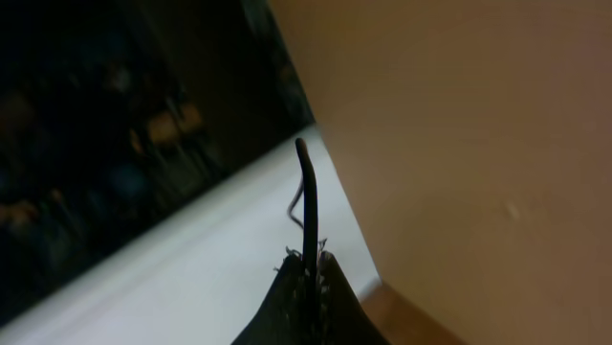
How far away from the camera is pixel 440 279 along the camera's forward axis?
0.490 m

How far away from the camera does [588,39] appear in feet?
0.599

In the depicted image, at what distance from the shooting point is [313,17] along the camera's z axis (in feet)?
1.276

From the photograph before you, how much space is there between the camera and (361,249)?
2.136ft

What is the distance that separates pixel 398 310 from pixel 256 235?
14.31 inches

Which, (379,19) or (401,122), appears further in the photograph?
(401,122)

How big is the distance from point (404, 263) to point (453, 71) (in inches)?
15.34

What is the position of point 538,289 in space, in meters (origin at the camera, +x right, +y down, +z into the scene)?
(0.254, 0.128, 0.331)

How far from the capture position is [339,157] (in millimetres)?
541

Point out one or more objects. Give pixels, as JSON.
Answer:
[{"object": "thin dark strand", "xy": [308, 193]}]

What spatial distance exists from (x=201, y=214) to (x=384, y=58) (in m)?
0.344

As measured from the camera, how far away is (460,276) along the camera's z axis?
44.1 cm

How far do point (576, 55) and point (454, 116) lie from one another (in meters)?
0.107

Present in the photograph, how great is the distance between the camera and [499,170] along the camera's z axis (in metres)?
0.285

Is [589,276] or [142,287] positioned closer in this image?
[589,276]

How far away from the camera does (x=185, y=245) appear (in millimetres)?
452

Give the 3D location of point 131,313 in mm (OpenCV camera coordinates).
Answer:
(-237, 197, 425)

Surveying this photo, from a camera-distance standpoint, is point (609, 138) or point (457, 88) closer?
point (609, 138)
